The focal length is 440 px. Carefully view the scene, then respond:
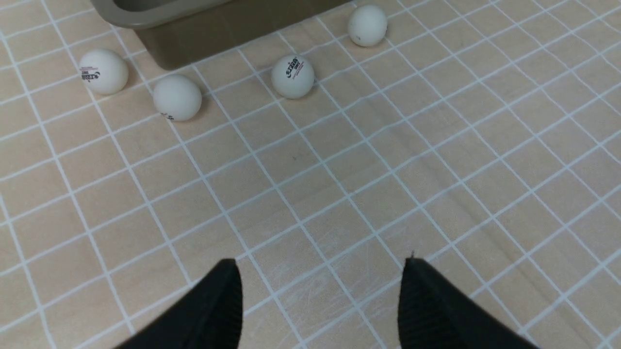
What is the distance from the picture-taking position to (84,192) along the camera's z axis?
355 mm

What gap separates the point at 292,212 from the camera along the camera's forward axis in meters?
0.36

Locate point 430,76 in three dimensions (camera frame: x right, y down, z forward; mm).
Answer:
(120, -105, 447)

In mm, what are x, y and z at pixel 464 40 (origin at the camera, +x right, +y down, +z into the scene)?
(164, -152, 477)

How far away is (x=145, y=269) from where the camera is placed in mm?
329

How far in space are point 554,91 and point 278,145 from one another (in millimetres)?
290

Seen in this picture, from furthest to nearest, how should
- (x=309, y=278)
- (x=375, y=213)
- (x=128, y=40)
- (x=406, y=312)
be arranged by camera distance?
(x=128, y=40), (x=375, y=213), (x=309, y=278), (x=406, y=312)

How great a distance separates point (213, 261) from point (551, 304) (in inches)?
10.42

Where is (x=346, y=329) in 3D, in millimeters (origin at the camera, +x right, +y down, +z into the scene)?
(24, 109, 319)

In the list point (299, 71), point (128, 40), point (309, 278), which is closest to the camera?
point (309, 278)

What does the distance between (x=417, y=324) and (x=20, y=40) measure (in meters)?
0.48

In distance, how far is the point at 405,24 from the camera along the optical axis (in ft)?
1.58

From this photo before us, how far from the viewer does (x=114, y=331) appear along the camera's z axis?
12.03 inches

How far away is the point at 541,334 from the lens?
0.33 metres

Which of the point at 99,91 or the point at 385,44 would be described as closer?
the point at 99,91

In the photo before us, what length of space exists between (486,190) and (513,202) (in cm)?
2.4

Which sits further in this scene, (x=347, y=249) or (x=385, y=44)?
(x=385, y=44)

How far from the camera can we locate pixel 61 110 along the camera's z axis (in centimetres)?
39.2

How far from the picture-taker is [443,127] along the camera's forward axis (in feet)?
1.37

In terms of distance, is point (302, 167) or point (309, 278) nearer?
point (309, 278)

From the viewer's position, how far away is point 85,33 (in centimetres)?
43.9

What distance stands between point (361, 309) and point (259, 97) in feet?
0.71

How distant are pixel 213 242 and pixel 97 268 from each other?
0.09 m
